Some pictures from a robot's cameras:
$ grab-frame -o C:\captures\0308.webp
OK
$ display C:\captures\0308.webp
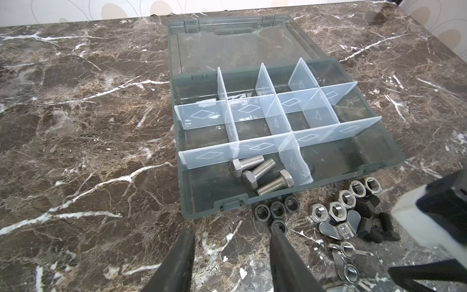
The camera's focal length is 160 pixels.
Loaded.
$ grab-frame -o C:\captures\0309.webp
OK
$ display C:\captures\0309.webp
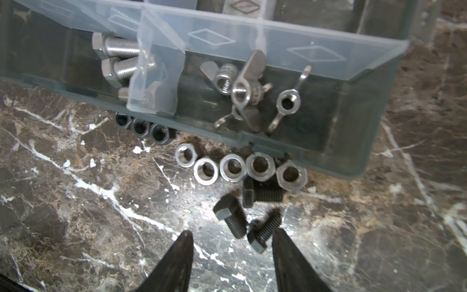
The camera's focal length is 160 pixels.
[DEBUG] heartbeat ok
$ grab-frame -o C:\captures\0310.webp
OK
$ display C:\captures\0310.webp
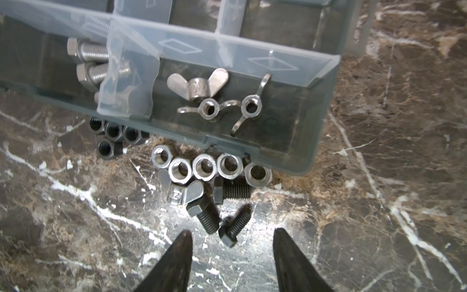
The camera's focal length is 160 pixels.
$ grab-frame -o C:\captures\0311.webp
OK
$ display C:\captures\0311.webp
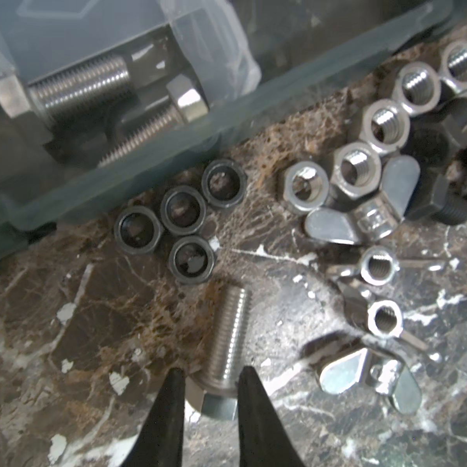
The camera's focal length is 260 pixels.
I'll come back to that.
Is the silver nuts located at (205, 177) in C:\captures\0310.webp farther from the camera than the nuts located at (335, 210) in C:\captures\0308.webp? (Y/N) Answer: N
